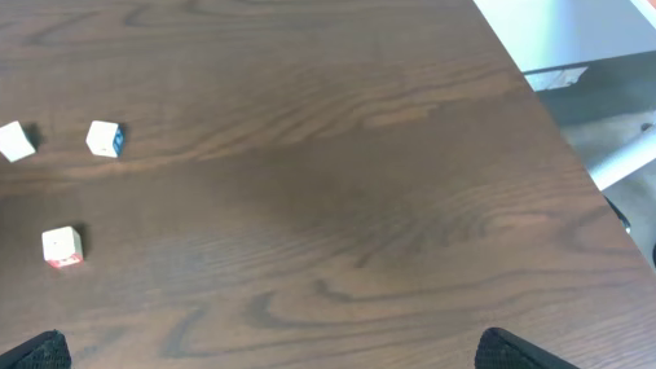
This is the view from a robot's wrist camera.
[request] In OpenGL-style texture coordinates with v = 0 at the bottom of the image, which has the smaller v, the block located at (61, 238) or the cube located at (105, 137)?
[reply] the block
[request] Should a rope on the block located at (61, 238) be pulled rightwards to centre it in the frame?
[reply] yes
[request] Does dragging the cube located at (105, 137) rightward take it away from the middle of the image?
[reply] no
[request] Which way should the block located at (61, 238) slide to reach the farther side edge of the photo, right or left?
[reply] right
